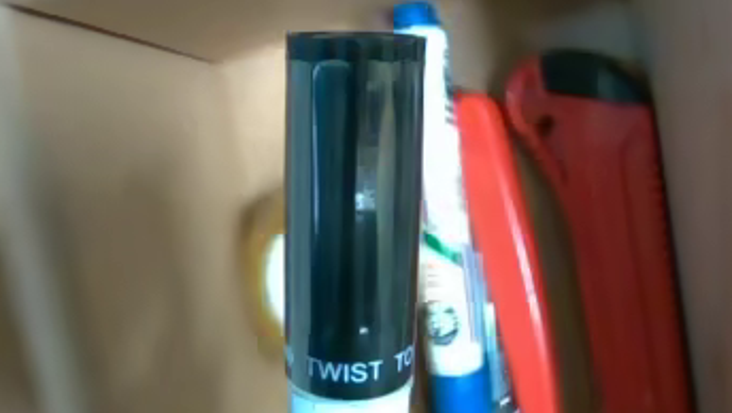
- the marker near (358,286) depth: 3 inches
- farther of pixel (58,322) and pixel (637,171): pixel (637,171)
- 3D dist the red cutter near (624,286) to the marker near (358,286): 6 inches
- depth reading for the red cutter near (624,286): 8 inches
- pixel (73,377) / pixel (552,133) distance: 6 inches
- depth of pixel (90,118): 6 inches
